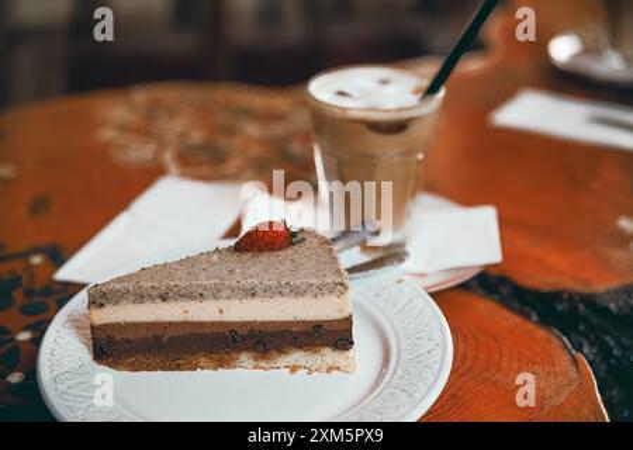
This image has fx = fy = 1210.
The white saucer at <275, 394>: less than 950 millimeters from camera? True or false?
True.

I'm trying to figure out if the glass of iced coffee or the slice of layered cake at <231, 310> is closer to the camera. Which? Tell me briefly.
Going with the slice of layered cake.

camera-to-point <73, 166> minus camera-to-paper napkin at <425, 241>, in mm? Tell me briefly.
Point <73, 166> is farther by 108 millimeters.

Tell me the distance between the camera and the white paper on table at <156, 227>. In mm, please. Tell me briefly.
About 691 millimeters.

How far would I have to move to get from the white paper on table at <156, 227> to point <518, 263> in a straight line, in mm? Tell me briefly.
It's about 205 millimeters.

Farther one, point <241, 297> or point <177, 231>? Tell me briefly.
I'd go with point <177, 231>.

